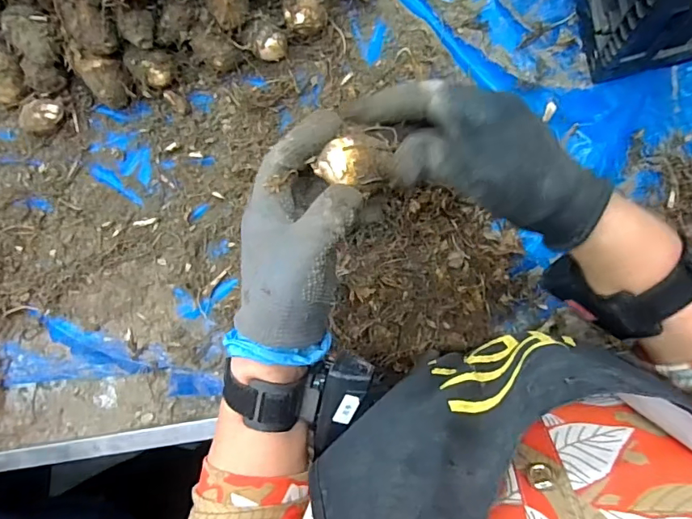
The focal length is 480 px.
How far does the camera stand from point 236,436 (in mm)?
321

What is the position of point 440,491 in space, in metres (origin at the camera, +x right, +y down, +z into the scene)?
(0.044, 0.107, 0.223)

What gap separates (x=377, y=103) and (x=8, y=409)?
51.7cm

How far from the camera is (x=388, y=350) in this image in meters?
0.453

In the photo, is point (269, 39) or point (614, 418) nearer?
point (614, 418)

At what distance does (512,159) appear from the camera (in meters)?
0.270

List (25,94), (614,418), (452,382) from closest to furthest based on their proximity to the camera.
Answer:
(614,418) < (452,382) < (25,94)

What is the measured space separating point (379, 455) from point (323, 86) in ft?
1.224

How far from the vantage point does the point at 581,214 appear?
0.271m

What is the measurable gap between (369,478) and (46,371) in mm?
431

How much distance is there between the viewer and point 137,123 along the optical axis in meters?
0.515

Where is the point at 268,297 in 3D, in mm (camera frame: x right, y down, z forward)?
(-47, 23, 293)

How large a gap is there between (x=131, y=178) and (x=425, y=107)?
1.177 ft

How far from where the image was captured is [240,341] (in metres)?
0.309

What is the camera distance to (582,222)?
271mm

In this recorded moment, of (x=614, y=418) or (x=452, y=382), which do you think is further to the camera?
(x=452, y=382)

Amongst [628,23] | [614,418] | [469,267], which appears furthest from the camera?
[469,267]

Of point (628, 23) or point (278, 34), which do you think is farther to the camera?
point (278, 34)

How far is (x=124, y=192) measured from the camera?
51.1 centimetres

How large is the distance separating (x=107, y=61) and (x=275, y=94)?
16.7 centimetres

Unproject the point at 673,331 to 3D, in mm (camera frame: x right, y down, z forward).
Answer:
(194, 42, 285)

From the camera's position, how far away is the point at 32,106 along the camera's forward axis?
499 millimetres

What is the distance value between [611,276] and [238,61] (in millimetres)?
397
